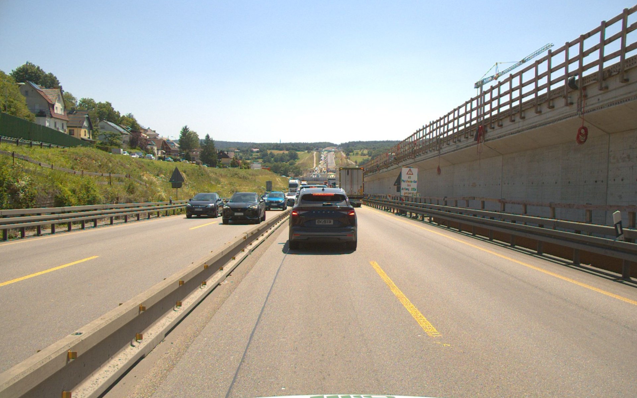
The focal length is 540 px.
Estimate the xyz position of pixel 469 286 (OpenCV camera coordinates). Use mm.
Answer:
(2492, 1379, 8841)

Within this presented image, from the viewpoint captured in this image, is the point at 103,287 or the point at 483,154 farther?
the point at 483,154

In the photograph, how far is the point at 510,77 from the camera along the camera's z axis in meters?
22.8

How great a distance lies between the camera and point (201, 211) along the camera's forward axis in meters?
32.9

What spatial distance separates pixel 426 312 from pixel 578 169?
49.0 ft

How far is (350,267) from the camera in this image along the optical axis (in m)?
10.8

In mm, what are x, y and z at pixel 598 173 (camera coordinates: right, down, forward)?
(9413, -828, 17977)

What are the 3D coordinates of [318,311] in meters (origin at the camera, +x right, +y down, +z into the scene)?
(-0.01, 1.39, 6.98)

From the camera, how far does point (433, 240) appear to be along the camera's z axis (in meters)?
16.7

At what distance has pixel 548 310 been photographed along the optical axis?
7120mm

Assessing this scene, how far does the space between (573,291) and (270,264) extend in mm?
5801

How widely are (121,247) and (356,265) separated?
7.06m

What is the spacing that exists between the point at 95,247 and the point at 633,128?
52.1ft

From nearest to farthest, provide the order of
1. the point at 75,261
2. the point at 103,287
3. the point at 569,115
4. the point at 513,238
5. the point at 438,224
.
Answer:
the point at 103,287 → the point at 75,261 → the point at 513,238 → the point at 569,115 → the point at 438,224

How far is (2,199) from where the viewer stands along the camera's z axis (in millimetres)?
18912

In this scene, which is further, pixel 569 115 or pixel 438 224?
pixel 438 224

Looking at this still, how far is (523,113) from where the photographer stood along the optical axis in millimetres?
21865

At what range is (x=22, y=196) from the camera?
19.8 m

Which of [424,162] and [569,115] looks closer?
[569,115]

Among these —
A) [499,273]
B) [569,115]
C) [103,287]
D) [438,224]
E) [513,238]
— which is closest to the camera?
[103,287]

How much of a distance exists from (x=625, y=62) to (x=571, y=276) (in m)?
7.47

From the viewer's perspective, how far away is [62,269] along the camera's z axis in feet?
34.3

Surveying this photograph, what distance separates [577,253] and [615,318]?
5.92 m
